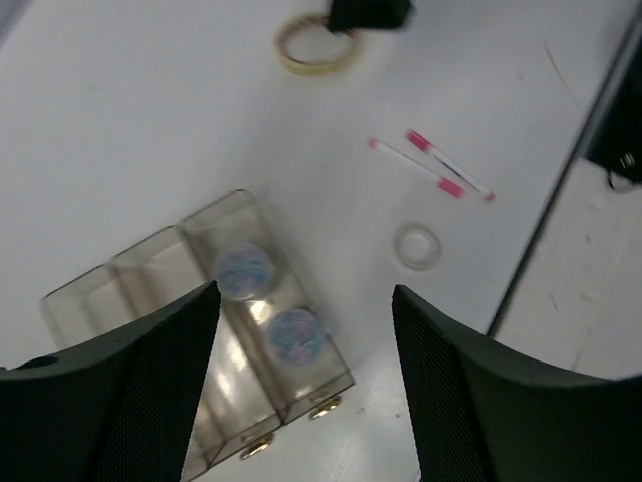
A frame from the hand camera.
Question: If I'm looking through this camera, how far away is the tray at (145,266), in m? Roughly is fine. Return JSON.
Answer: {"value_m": 0.44}

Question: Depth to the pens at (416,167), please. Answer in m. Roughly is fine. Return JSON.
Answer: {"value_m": 0.45}

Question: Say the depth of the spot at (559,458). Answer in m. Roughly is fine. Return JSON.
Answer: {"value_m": 0.05}

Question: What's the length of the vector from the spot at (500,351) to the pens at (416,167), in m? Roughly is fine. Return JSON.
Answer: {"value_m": 0.39}

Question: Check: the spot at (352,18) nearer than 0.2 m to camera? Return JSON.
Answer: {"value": false}

